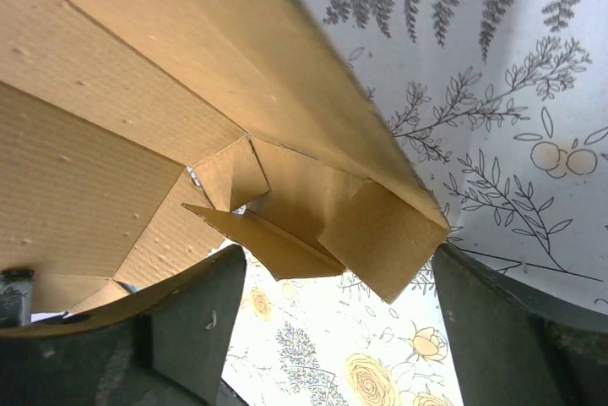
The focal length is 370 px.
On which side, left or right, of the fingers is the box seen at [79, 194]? left
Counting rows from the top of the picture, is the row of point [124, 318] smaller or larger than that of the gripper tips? larger
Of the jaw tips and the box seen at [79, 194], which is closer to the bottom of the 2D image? the jaw tips
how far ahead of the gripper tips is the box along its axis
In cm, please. 4.2
